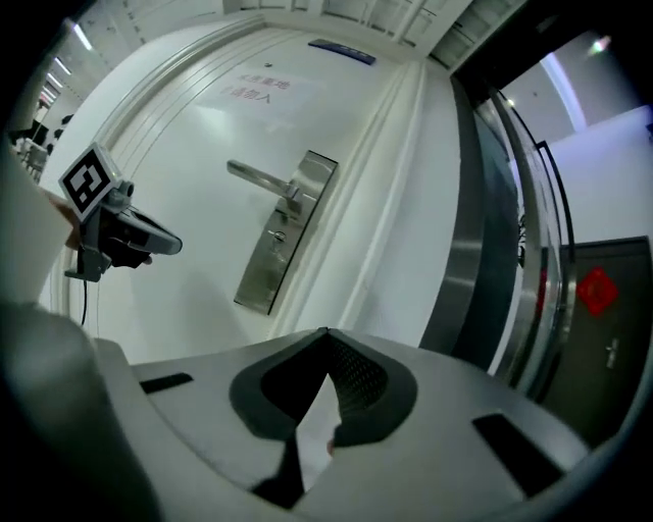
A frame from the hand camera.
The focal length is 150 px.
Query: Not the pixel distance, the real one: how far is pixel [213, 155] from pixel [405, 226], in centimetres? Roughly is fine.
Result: Straight line: 44 centimetres.
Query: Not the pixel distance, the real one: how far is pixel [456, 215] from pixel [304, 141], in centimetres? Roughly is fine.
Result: Straight line: 41 centimetres.
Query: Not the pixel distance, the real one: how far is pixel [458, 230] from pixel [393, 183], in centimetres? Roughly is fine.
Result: Straight line: 21 centimetres.
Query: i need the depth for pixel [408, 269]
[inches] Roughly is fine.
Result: I'd estimate 11 inches.
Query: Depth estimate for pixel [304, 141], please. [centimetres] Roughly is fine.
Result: The camera is 29 centimetres from pixel [304, 141].
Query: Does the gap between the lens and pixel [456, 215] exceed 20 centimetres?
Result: Yes
